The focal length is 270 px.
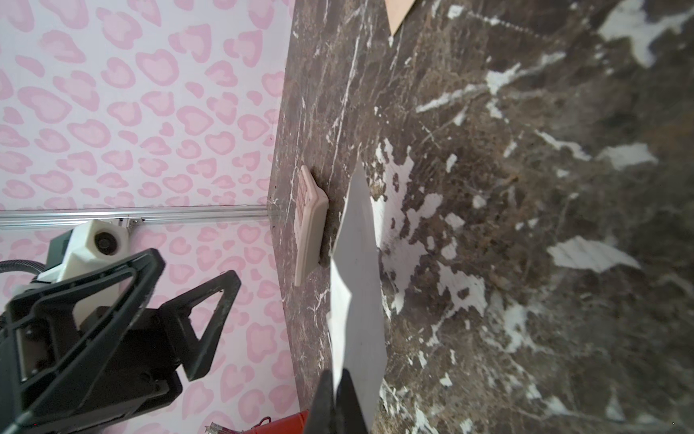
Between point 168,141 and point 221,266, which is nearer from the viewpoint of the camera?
point 168,141

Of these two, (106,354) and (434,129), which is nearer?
(106,354)

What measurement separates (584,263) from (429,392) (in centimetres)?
13.9

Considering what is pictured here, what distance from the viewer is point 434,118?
0.18m

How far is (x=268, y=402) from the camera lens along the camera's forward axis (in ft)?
1.99

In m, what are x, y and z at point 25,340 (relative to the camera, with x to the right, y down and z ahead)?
(-0.158, 0.057, 0.126)

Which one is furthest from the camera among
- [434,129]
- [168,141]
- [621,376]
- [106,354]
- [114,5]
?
[168,141]

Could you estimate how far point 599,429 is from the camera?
11.4 centimetres

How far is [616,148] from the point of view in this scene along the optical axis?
10.5 cm

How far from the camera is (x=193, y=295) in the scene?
0.708 ft

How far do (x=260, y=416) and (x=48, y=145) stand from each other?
0.72 m

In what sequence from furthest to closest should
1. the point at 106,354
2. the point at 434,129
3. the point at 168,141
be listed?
1. the point at 168,141
2. the point at 434,129
3. the point at 106,354

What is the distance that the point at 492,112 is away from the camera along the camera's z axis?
0.15m

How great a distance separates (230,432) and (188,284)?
38.8 centimetres

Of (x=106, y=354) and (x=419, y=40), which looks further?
(x=419, y=40)

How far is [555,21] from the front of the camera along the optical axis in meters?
0.12

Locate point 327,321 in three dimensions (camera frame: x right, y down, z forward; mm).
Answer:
(-28, 139, 384)

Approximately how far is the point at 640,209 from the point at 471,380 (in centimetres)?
12.0

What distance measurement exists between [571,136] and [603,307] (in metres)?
0.07

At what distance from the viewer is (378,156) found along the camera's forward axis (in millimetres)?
250

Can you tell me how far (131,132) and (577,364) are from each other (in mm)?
786

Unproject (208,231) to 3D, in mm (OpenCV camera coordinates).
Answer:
(-424, 41, 802)

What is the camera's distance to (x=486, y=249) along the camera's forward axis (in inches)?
6.11
